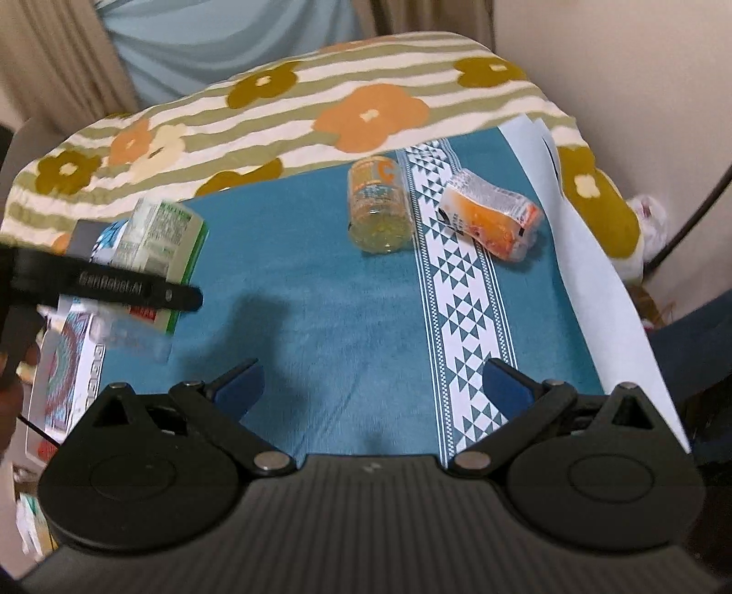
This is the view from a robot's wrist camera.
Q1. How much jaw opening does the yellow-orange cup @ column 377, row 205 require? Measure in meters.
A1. around 0.054 m

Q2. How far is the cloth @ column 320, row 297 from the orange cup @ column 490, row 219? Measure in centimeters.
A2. around 17.1 cm

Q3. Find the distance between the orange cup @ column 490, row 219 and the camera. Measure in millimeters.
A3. around 273 mm

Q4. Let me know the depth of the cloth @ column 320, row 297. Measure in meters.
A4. around 0.321 m

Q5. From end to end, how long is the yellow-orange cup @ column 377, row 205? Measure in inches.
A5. around 3.8 in

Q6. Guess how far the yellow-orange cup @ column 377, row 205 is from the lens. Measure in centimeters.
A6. around 29.2 cm

